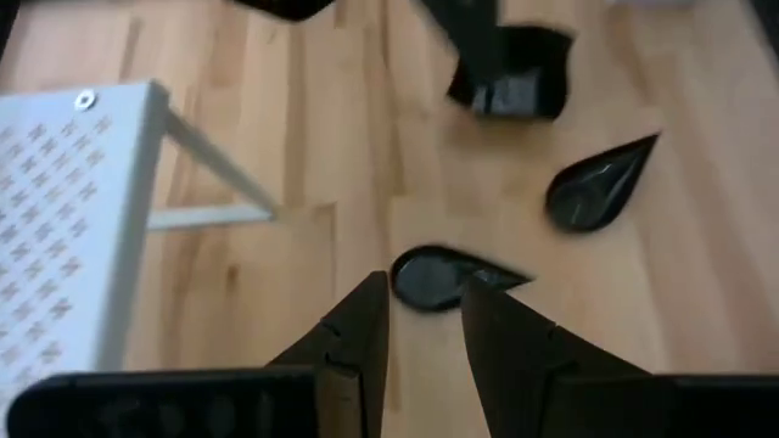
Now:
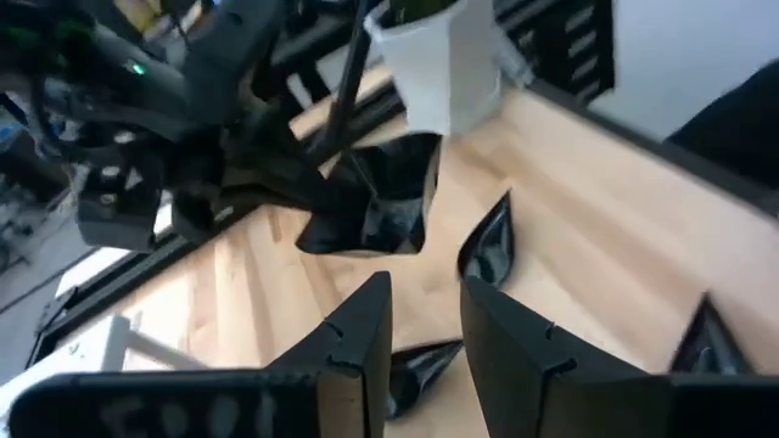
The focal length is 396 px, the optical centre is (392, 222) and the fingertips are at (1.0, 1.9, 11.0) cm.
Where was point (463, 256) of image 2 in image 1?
[558, 180]
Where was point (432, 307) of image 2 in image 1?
[503, 215]
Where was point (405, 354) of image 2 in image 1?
[462, 255]
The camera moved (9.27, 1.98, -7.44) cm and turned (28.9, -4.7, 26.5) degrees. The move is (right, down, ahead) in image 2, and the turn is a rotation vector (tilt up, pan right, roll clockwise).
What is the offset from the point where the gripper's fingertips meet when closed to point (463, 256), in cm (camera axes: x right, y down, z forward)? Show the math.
Same point in image 1: (558, 180)
Lens distortion: small
With the camera's turn undone = (558, 180) rotated by (-28.9, 4.7, -26.5) degrees = (611, 297)
Shift in x = 611 - 463 = 148 px
Pixels from centre = 611 - 392 = 219 px
Depth = (focal length * move right - pixels from centre * move ahead) / shift = (396 * 9.27 - 219 * (-7.44)) / 148 = (3670.92 - (-1629.36)) / 148 = 5300.28 / 148 = 35.8 cm
Right of the camera = (x - centre x) * depth / focal length = (463 - 392) * 35.8 / 396 = 6.4 cm
Down from the camera = (y - centre y) * depth / focal length = (256 - 222) * 35.8 / 396 = 3.1 cm
Offset = (right, down, depth) - fingertips = (6.4, 3.1, 35.8) - (1.0, 1.9, 11.0) = (5.4, 1.2, 24.8) cm
If I closed now, would that point be between the fingertips? no
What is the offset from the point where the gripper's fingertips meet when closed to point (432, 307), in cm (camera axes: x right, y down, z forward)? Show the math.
Same point in image 1: (503, 215)
Lens distortion: small
With the camera's turn undone = (503, 215) rotated by (-28.9, 4.7, -26.5) degrees = (583, 359)
Shift in x = 583 - 432 = 151 px
Pixels from centre = 583 - 392 = 191 px
Depth = (focal length * move right - pixels from centre * move ahead) / shift = (396 * 9.27 - 191 * (-7.44)) / 151 = (3670.92 - (-1421.04)) / 151 = 5091.96 / 151 = 33.7 cm
Right of the camera = (x - centre x) * depth / focal length = (432 - 392) * 33.7 / 396 = 3.4 cm
Down from the camera = (y - centre y) * depth / focal length = (307 - 222) * 33.7 / 396 = 7.2 cm
Offset = (right, down, depth) - fingertips = (3.4, 7.2, 33.7) - (1.0, 1.9, 11.0) = (2.4, 5.3, 22.7) cm
If I closed now, would that point be between the fingertips? no
